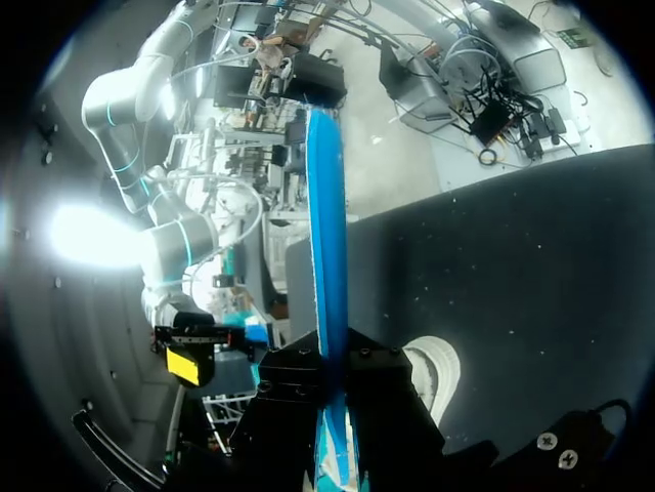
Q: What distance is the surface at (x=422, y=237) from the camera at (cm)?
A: 23.2 centimetres
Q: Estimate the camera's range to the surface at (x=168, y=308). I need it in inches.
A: 9.4 inches
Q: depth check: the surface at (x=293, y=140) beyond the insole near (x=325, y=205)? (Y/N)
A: Y
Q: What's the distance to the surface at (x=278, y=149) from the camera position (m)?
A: 2.078 metres
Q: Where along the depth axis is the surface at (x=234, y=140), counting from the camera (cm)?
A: 169.4 centimetres
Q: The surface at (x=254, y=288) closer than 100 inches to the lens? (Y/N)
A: Y
